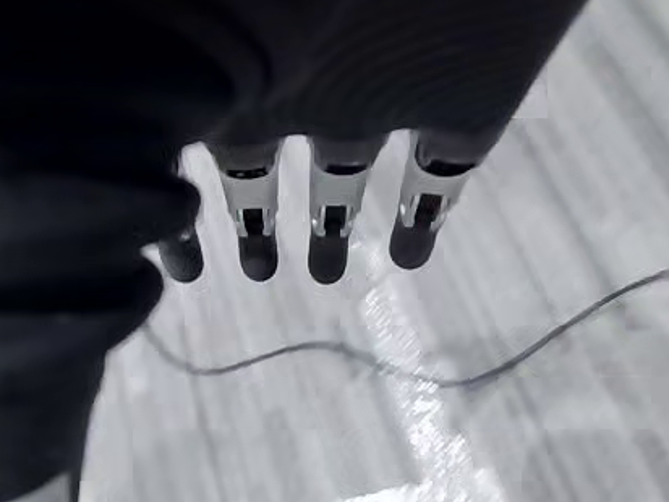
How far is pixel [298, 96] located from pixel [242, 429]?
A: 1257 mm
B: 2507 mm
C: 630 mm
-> C
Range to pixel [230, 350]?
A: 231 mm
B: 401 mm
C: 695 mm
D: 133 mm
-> C
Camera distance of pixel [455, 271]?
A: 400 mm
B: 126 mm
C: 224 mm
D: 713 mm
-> D
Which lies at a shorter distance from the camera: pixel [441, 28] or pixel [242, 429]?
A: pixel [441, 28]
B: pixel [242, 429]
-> A
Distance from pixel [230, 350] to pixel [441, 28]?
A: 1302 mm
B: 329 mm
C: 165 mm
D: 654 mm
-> D
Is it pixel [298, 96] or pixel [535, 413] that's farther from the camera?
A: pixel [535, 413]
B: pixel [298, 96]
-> A
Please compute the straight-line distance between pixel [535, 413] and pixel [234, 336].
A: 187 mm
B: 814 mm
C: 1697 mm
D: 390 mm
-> D
